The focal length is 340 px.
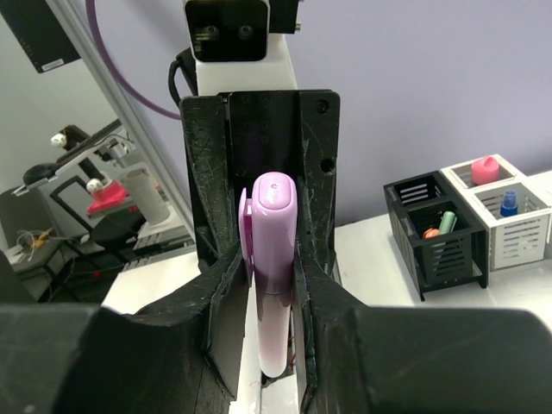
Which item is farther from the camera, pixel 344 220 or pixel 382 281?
pixel 344 220

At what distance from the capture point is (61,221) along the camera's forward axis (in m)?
2.51

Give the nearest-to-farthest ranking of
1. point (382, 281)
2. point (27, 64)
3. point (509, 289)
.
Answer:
point (509, 289), point (382, 281), point (27, 64)

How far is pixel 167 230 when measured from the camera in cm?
108.8

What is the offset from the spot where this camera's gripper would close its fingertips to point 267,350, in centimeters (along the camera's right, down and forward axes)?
(-0.1, 4.7, 0.3)

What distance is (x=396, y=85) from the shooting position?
2.263 ft

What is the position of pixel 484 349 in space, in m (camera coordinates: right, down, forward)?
(0.019, 0.014, 0.031)

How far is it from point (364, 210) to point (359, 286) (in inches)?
10.06

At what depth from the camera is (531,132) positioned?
0.75 m

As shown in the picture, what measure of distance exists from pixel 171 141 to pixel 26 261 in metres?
2.12

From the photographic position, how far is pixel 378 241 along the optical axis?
733 mm

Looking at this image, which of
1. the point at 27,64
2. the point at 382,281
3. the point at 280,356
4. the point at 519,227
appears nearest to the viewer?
the point at 280,356

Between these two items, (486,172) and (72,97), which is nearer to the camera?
(486,172)

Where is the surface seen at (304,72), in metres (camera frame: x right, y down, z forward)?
(0.042, -0.264, 0.672)

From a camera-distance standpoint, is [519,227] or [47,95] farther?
[47,95]

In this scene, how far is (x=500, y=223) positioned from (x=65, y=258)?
10.252 feet

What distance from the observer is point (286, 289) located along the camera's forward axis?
12.7 cm

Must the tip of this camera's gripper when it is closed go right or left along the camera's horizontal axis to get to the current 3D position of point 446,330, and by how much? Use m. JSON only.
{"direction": "right", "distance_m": 0.022}

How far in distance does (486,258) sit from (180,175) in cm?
62.8

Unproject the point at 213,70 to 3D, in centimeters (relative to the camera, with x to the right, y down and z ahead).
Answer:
(-3.8, -7.2, 18.1)

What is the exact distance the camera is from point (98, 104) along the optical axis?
6.831ft

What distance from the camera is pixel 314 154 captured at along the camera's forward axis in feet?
0.58

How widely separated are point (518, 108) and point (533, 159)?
0.14 m

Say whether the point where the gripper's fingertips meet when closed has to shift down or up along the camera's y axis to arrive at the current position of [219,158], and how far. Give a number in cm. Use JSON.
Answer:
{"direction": "up", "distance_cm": 4.3}

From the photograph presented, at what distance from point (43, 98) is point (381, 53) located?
221.8cm

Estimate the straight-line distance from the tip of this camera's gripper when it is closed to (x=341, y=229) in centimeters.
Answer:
67.3

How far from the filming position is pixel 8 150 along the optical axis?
88.68 inches
